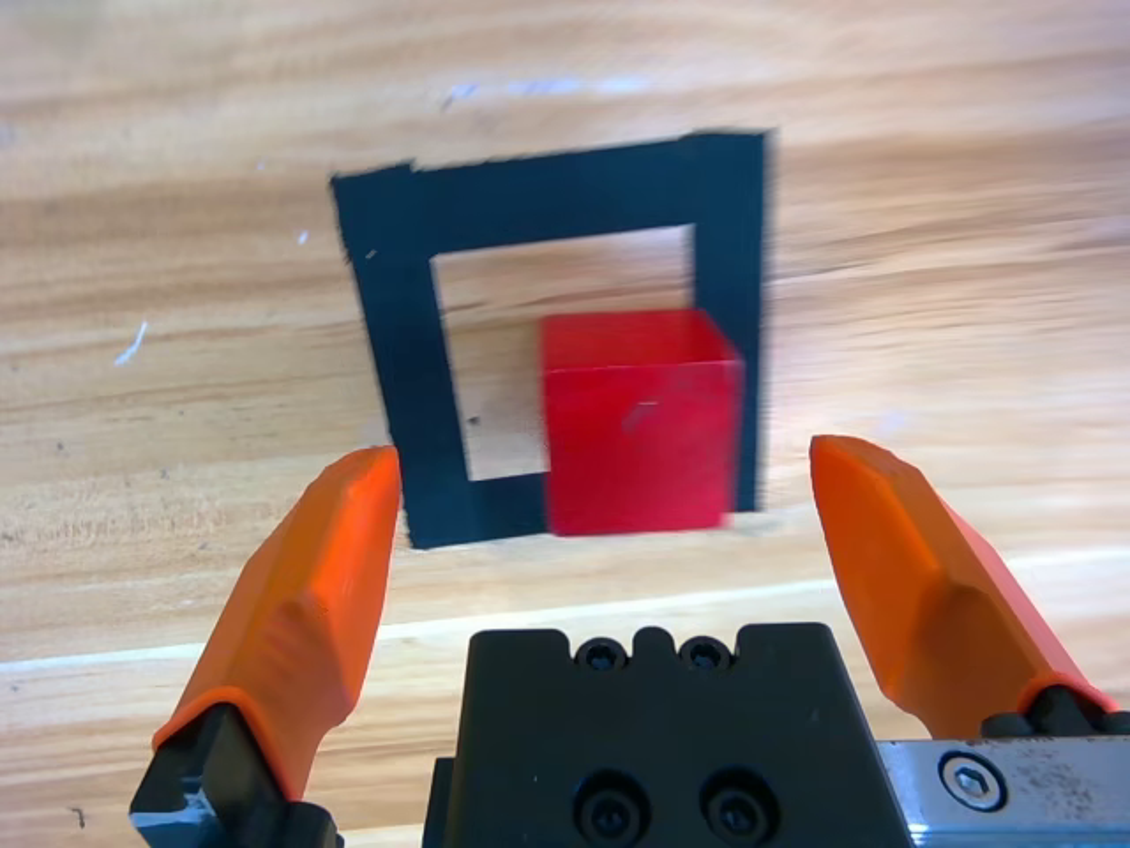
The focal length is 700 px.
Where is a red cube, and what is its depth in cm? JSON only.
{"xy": [641, 387], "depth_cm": 14.0}
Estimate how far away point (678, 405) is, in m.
0.142
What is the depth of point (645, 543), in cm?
20.4
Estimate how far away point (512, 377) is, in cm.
18.1
